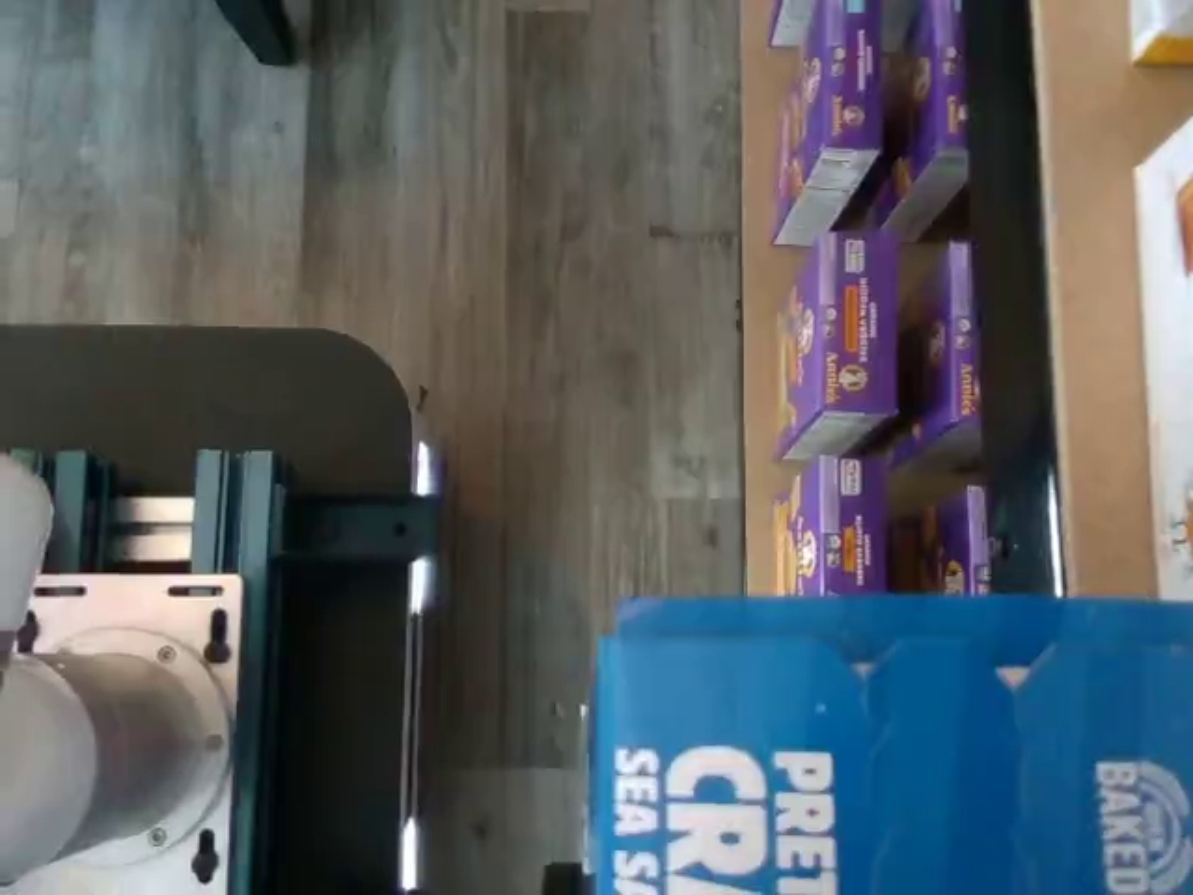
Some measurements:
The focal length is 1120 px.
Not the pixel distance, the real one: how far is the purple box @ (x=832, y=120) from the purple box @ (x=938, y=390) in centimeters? ~22.0cm.
